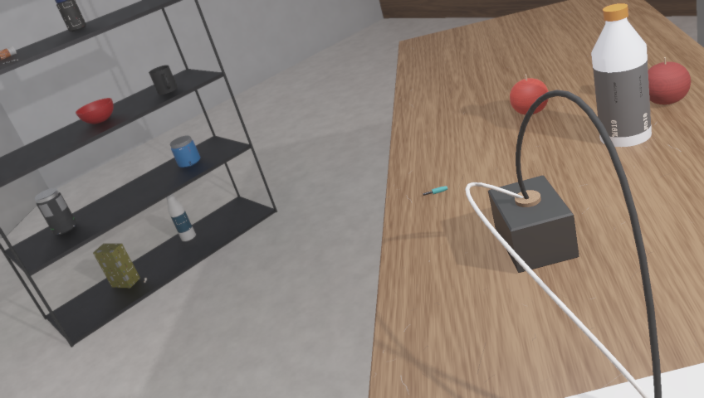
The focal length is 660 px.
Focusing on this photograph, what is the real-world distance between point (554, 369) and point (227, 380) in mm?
1382

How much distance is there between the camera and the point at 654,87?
958 mm

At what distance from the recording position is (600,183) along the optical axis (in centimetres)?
84.7

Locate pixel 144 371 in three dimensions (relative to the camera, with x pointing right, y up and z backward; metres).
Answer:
(-0.620, -0.518, -1.963)

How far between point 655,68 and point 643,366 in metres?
0.55

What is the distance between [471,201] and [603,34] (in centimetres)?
36.7

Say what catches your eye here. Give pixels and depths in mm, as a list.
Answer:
- bottle [622,80]: 863 mm

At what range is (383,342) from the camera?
0.70m

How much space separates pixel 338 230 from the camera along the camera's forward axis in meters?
2.37

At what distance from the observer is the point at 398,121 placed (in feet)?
3.96

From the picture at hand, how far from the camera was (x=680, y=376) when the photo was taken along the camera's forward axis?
0.52 meters

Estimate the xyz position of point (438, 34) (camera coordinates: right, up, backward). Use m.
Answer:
(0.213, 0.405, -1.612)

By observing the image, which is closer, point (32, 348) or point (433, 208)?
point (433, 208)

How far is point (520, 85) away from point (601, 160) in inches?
8.51

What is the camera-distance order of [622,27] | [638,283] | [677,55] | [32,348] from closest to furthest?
[638,283] → [622,27] → [677,55] → [32,348]

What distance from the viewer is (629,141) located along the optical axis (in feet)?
2.97

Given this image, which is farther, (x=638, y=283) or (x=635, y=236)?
(x=638, y=283)

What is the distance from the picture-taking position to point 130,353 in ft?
6.77
